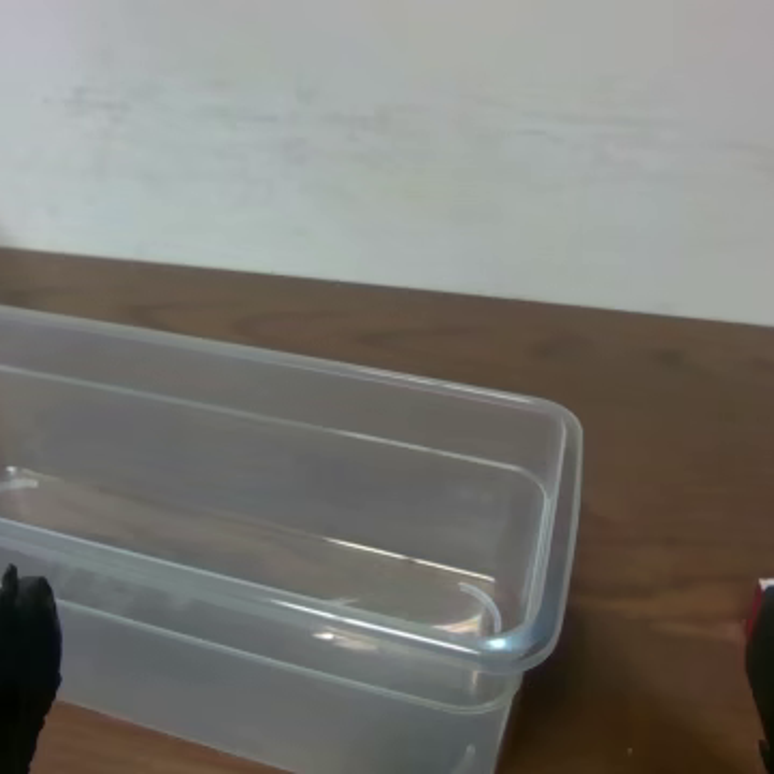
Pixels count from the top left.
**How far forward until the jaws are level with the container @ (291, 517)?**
21.8cm

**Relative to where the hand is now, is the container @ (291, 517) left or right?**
left

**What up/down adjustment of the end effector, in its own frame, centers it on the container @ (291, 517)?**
down 13.4cm

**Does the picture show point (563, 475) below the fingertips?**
no

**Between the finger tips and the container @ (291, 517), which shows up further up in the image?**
the container @ (291, 517)

